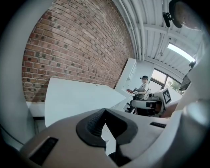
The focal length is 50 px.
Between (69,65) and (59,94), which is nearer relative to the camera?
(59,94)

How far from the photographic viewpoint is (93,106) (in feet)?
1.259

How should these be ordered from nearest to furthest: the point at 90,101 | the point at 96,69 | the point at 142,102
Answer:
the point at 142,102
the point at 90,101
the point at 96,69

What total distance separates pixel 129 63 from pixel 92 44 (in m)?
1.424

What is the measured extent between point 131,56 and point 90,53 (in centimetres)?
191.9

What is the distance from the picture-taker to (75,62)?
59.9 cm

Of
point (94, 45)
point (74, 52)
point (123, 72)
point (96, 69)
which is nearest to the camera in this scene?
point (74, 52)

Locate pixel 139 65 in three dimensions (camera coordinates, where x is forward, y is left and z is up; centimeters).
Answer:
(243.9, -194.1, 105.2)

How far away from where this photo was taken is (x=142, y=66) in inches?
92.76

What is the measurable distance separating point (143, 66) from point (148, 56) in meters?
0.699

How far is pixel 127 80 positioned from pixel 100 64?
1532 millimetres

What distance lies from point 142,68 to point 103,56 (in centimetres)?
256.1

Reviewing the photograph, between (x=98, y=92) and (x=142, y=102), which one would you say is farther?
(x=98, y=92)

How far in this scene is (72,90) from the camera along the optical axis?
463 mm

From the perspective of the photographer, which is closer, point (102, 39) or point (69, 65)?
point (69, 65)

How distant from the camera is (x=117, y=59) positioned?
4.180ft

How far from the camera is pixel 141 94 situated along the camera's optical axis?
5.216 ft

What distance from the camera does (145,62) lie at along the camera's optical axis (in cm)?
226.4

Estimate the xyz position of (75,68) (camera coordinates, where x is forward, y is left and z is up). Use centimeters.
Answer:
(63.2, 41.7, 22.8)

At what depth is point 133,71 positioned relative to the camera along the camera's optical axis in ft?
5.974

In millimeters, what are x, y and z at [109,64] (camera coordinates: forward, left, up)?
(1118, -95, 458)

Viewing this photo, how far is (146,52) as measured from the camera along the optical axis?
1.898 meters

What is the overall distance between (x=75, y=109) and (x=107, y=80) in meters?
1.148
